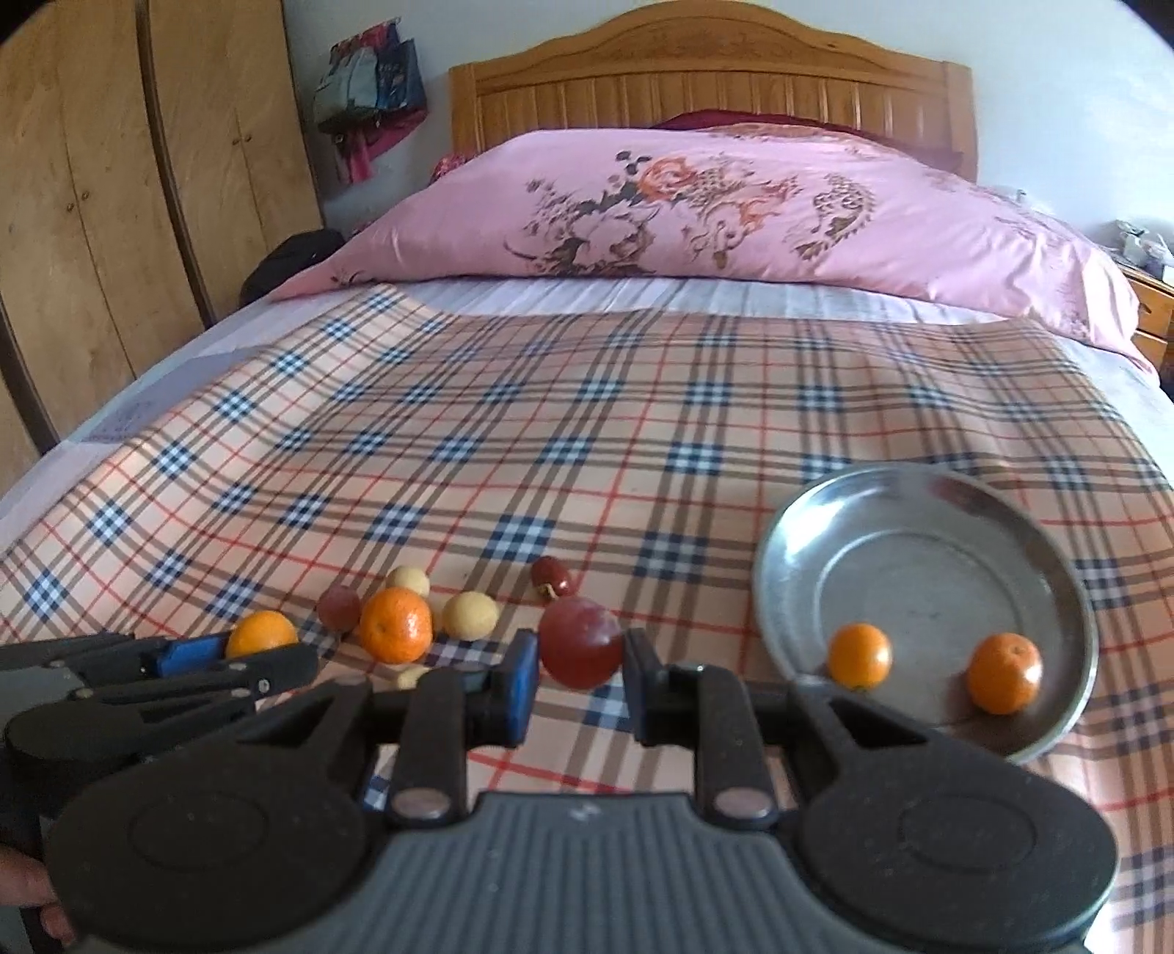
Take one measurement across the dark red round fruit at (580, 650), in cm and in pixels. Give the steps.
Real size: about 2.4 cm
Edges: (580, 596), (580, 688)
Size in the image = 688 - 596 = 92 px
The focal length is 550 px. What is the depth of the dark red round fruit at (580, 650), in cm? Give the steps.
Distance = focal length * real size / size in the image = 550 * 2.4 / 92 = 14.3 cm
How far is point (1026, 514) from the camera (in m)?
0.266
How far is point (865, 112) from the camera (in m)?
1.302
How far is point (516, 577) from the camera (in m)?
0.330
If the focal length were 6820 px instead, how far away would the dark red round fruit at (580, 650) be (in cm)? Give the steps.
Distance = focal length * real size / size in the image = 6820 * 2.4 / 92 = 177.9 cm
